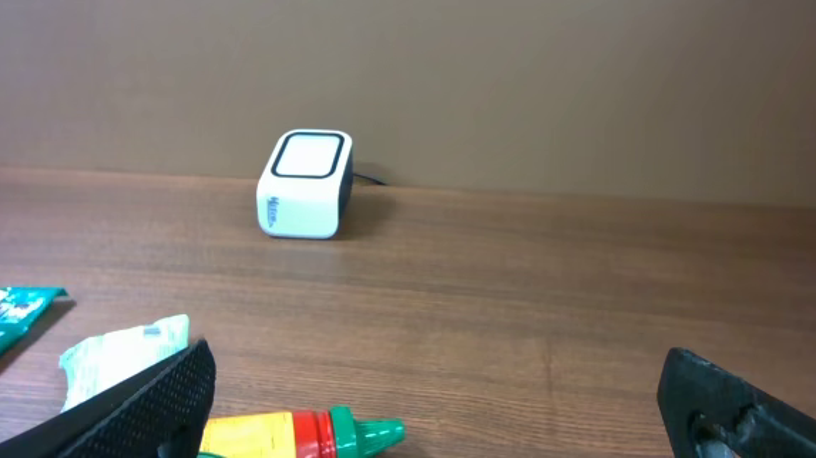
To be level with the glossy green glove packet @ 16,303, the gripper must still advance 0.227 m.
For the fingers to line up with the glossy green glove packet @ 16,303, the hand should shift 0.341 m left.
